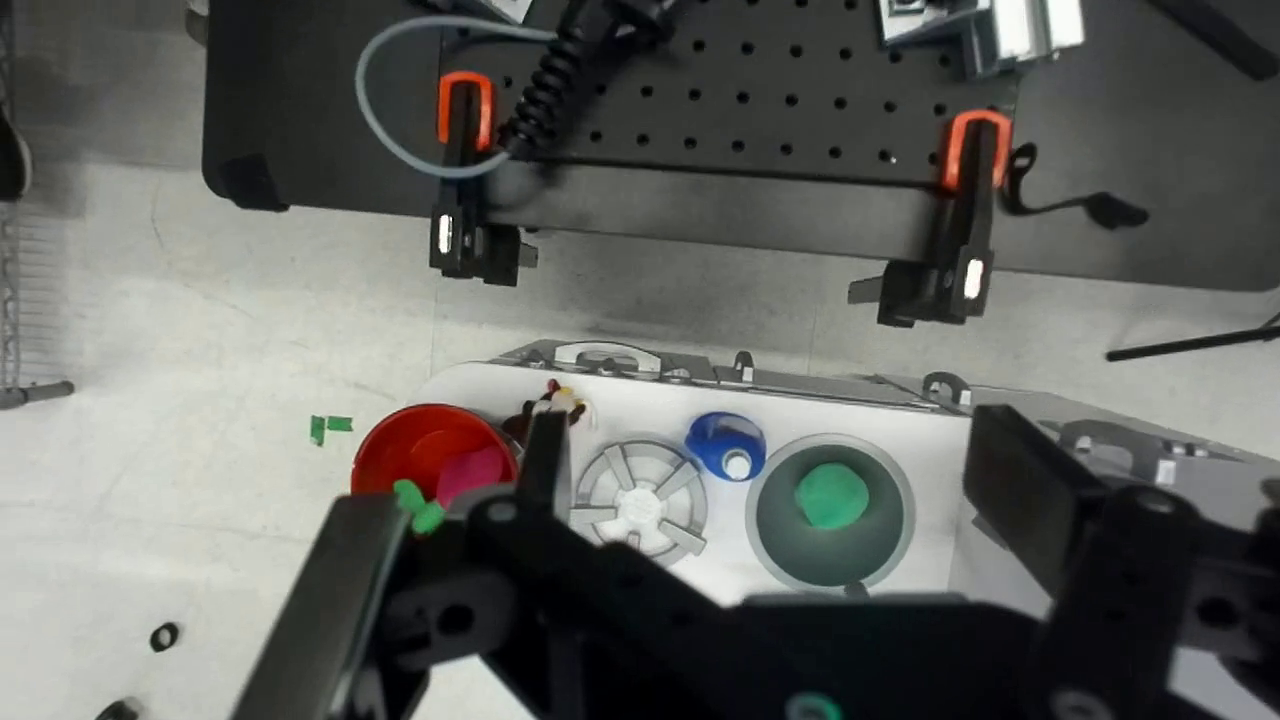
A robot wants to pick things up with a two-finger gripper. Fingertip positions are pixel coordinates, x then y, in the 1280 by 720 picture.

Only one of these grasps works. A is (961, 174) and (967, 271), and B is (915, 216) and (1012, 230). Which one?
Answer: B

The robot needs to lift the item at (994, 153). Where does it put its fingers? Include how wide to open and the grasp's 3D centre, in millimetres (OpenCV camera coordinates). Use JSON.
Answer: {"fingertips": [[925, 214], [1003, 221]], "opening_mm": 40, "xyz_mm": [167, -76, 382]}

